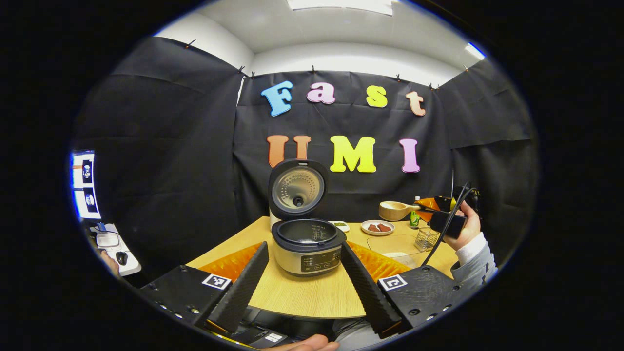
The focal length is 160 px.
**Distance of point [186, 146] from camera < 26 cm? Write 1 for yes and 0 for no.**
0

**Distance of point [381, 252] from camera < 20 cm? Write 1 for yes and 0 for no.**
0

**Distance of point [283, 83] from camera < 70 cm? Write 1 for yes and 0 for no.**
0

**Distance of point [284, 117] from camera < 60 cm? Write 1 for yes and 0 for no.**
0

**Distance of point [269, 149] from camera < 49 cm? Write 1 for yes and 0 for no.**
0

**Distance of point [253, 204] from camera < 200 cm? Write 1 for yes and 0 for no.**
1

